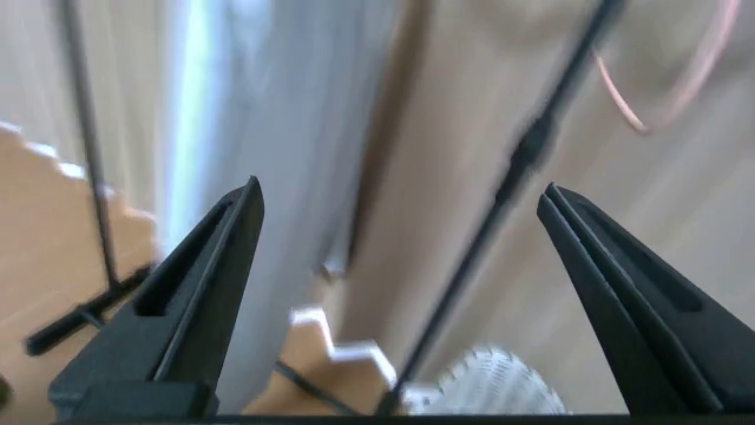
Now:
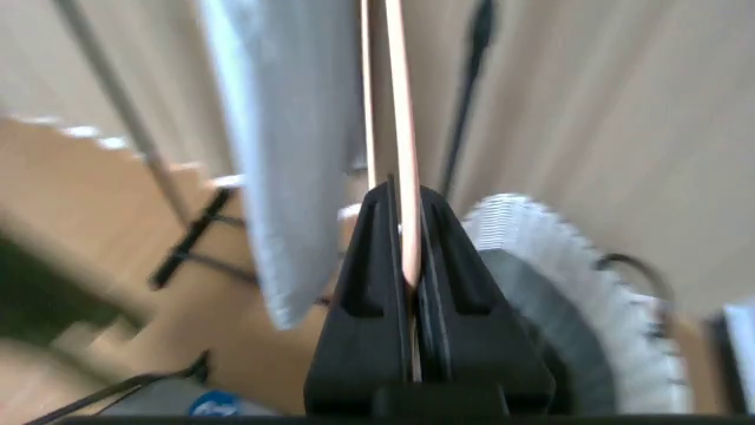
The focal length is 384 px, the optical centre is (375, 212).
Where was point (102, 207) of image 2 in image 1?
[20, 233]
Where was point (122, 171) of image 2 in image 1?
[66, 200]
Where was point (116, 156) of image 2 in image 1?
[69, 183]
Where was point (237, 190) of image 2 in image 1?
hidden
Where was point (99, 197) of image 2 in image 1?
[23, 221]
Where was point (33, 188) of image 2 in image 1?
out of view
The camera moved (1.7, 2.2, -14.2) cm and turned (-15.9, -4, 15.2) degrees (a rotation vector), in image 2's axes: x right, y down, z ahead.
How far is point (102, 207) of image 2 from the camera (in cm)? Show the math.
Same point in image 1: (20, 233)
Lens distortion: small
With the camera's turn undone = (20, 233) rotated by (15.9, 4, -15.2) degrees = (72, 212)
Parallax in x = 72 - 102 = -30 px
Pixels from centre = 72 - 375 = -303 px
Depth = (focal length * move right - pixels from centre * move ahead) / parallax = (384 * 1.7 - (-303) * (-14.2)) / (-30) = (652.8 - 4302.6) / (-30) = -3649.8 / (-30) = 121.7 cm
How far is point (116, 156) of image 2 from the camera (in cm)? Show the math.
Same point in image 1: (69, 183)
Lens distortion: small
With the camera's turn undone = (69, 183) rotated by (15.9, 4, -15.2) degrees = (91, 155)
Parallax in x = 91 - 116 = -25 px
Pixels from centre = 91 - 375 = -284 px
Depth = (focal length * move right - pixels from centre * move ahead) / parallax = (384 * 1.7 - (-284) * (-14.2)) / (-25) = (652.8 - 4032.8) / (-25) = -3380 / (-25) = 135.2 cm
